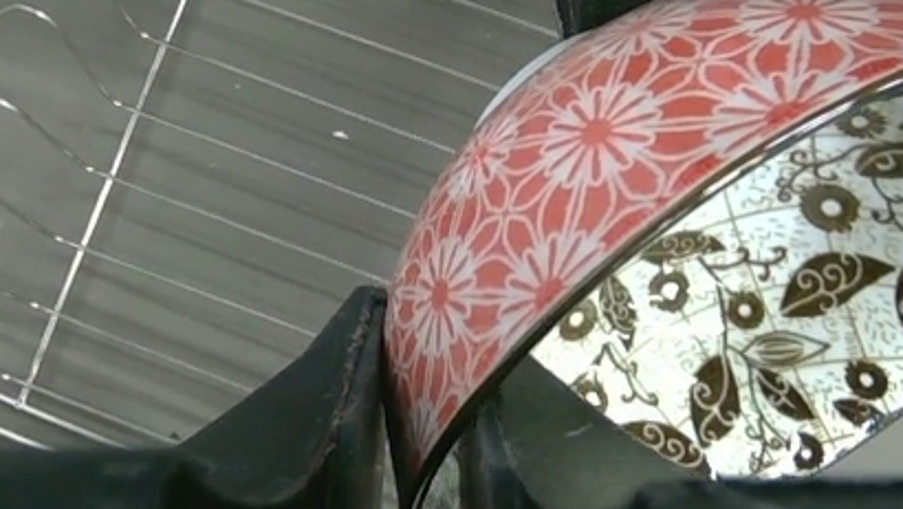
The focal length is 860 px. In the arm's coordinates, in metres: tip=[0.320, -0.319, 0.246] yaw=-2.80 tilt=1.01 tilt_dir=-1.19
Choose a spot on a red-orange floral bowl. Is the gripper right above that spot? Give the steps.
Red-orange floral bowl: pixel (763, 206)
Spot straight below the gripper: (419, 306)
Offset right in the picture ≈ 0.064 m
Offset up in the picture ≈ 0.019 m
Picture right, in the arm's axes = (cos(yaw), sin(yaw)) = (cos(-2.80), sin(-2.80)) = (-0.942, -0.335)
Picture up, in the arm's axes = (-sin(yaw), cos(yaw)) = (0.335, -0.942)
Move = offset right × picture right + offset up × picture up = 0.064 × (-0.942, -0.335) + 0.019 × (0.335, -0.942) = (-0.054, -0.039) m
Target = tip + move = (0.320, -0.319) + (-0.054, -0.039) = (0.266, -0.358) m
Length of the move = √((-0.054)² + (-0.039)²) = 0.067 m
Lined up (within 0.02 m)? 0.067 ≥ 0.02, so no
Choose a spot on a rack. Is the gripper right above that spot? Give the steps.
Rack: pixel (42, 181)
Spot straight below the gripper: (419, 306)
Offset right in the picture ≈ -0.188 m
Offset up in the picture ≈ 0.059 m
Picture right, in the arm's axes = (cos(yaw), sin(yaw)) = (cos(-2.80), sin(-2.80)) = (-0.942, -0.335)
Picture up, in the arm's axes = (-sin(yaw), cos(yaw)) = (0.335, -0.942)
Move = offset right × picture right + offset up × picture up = -0.188 × (-0.942, -0.335) + 0.059 × (0.335, -0.942) = (0.197, 0.007) m
Target = tip + move = (0.320, -0.319) + (0.197, 0.007) = (0.517, -0.312) m
Length of the move = √(0.197² + 0.007²) = 0.197 m
Lined up (within 0.02 m)? 0.197 ≥ 0.02, so no
